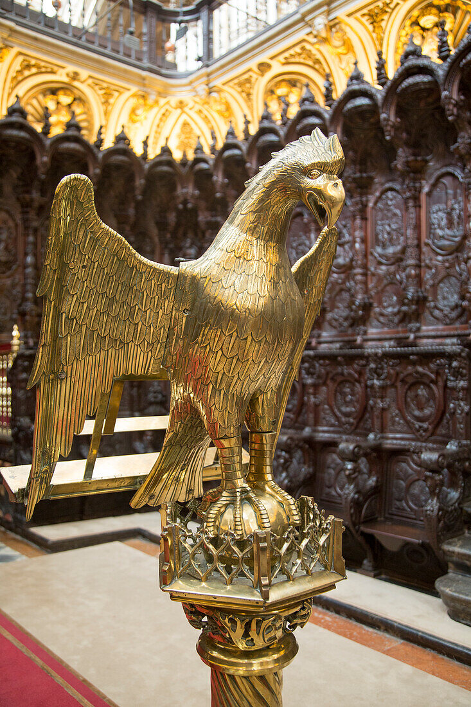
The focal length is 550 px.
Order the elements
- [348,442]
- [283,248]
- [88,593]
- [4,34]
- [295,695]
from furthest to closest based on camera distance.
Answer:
[4,34] > [348,442] > [88,593] > [295,695] > [283,248]

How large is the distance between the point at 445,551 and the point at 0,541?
10.4 ft

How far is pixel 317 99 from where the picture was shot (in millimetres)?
4262

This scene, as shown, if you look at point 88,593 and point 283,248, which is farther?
point 88,593

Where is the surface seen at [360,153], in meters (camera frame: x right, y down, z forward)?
(0.90, -1.43, 3.97)

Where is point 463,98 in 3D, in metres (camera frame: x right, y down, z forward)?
(1.32, -1.48, 3.21)

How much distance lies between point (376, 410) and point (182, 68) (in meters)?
3.76

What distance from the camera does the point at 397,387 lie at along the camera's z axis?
3859 millimetres

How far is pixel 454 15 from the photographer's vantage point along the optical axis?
11.4 ft

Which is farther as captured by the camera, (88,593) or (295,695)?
(88,593)

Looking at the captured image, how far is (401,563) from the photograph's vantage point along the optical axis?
11.5ft

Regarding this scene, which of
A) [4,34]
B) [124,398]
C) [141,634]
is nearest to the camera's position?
[141,634]

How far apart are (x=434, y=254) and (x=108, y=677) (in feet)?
10.1

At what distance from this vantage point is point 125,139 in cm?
467

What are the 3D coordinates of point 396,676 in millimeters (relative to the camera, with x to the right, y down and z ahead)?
(626, 1254, 2146)

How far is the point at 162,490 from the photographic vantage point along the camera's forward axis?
3.90ft

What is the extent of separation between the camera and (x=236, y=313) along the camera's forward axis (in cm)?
106

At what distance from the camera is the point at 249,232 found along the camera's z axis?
1121mm

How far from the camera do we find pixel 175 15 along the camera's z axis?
17.5 feet

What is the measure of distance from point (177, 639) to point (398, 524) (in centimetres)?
183

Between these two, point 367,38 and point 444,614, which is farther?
point 367,38

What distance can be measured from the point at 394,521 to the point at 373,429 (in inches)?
25.1

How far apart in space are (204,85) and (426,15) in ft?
6.68
